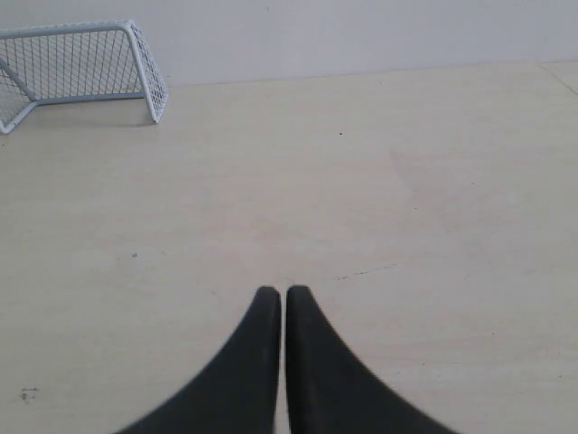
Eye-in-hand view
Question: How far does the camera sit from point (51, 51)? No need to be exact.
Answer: 62 centimeters

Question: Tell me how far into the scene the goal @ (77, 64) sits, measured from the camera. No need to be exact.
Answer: 63 centimeters

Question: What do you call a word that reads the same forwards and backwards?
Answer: A word that reads the same both ways is called a palindrome.

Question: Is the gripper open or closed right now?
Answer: Closed, or very nearly so.

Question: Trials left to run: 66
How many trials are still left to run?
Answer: There are 66 trials left to run.

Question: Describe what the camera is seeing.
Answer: A mostly empty, pale tabletop with a few small marks fills the view. A small goal-like frame with mesh stands at the far left, in front of a plain light background. Two dark gripper fingers reach in from the bottom.

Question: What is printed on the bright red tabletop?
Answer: The tabletop isn't red; it's pale beige.

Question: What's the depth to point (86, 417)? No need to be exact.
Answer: 28 centimeters

